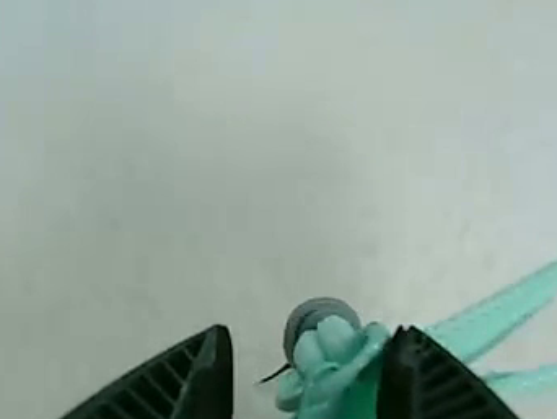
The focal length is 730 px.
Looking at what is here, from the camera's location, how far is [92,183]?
0.378 metres

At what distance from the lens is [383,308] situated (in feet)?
1.121

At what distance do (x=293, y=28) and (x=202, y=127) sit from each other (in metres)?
0.072

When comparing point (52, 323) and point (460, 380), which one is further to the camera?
point (52, 323)

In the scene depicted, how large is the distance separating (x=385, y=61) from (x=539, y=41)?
0.077 meters

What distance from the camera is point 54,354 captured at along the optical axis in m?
0.352

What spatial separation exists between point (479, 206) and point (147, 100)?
7.02 inches

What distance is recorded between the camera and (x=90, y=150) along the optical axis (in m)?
0.384

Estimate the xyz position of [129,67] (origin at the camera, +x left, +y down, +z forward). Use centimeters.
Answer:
(8.0, -7.6, 39.6)

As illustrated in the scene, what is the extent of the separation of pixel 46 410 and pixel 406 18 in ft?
0.871

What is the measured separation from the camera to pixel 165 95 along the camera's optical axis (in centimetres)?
38.9

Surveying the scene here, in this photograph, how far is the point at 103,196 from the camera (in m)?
0.375

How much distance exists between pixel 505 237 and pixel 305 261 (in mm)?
94

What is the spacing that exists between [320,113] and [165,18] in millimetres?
103

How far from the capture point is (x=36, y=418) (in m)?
0.344

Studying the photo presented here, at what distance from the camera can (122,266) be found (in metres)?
0.362

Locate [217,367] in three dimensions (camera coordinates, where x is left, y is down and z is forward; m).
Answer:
(0.011, 0.029, 0.131)

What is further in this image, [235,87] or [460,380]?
[235,87]

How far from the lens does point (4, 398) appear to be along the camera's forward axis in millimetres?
348

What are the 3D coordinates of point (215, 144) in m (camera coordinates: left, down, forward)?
(0.032, -0.033, 0.376)
